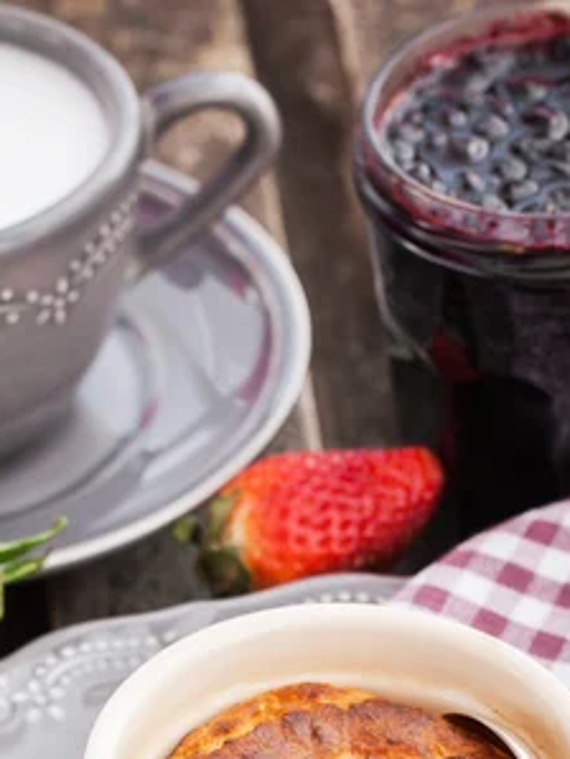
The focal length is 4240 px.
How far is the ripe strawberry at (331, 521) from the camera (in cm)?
84.9
